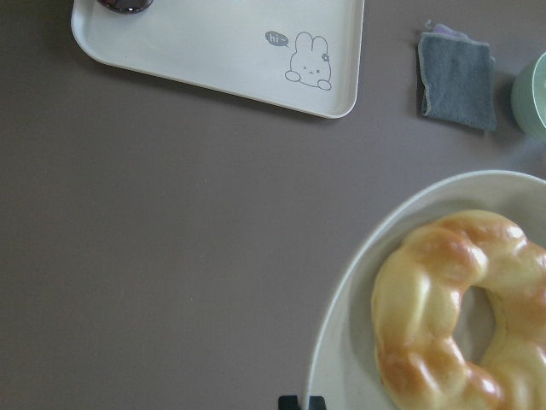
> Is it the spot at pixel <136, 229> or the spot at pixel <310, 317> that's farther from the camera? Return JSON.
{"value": "spot at pixel <310, 317>"}
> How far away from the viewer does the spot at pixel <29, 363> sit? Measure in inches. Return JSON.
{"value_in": 13.4}
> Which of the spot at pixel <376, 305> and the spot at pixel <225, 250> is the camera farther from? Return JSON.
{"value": "spot at pixel <225, 250>"}
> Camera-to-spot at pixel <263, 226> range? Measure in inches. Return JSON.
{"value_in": 16.9}
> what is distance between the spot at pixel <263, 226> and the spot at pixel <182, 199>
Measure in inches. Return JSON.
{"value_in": 3.6}
